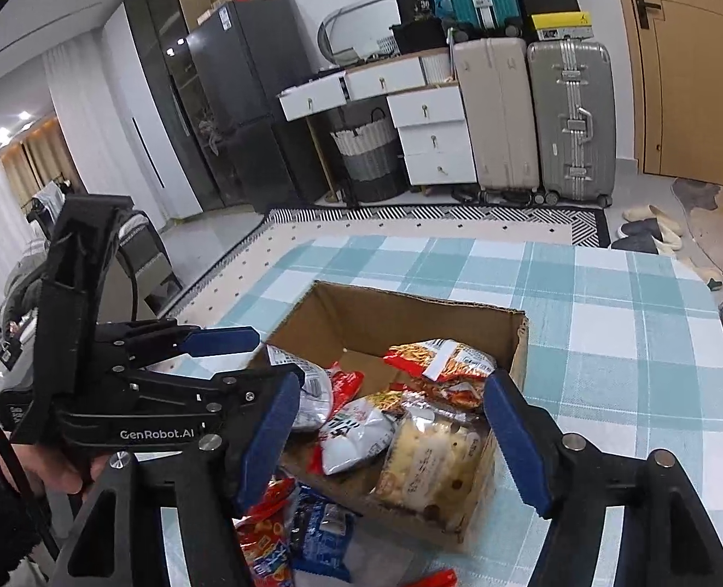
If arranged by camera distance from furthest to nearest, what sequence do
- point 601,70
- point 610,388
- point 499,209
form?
1. point 499,209
2. point 601,70
3. point 610,388

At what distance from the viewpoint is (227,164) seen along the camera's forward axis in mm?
2276

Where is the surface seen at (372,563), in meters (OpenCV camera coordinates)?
(0.003, 0.198, 0.188)

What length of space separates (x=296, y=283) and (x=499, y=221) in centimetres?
108.5

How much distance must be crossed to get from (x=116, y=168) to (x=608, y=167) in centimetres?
385.6

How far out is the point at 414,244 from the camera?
53.1 cm

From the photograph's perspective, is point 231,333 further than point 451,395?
Yes

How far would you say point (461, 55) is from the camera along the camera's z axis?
1091 millimetres

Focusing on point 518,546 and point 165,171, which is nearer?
point 518,546

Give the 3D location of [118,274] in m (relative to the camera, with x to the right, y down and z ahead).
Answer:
(-1.020, -0.077, 1.132)

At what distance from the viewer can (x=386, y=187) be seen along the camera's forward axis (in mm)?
1780

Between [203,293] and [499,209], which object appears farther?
[203,293]

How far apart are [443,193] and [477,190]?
220 millimetres

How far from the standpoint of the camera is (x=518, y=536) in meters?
0.169

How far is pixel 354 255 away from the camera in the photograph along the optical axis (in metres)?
0.556

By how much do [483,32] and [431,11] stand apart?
26.5 centimetres

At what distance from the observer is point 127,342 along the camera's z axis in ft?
0.578

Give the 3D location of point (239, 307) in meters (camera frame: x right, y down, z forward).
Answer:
(-0.207, 0.023, 0.540)

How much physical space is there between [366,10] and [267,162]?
1.140 m

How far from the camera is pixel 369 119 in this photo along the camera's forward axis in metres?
1.964

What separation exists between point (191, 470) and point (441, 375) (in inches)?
6.95

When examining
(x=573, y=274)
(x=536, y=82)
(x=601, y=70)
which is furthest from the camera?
(x=536, y=82)

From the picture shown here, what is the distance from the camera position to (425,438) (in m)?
0.195
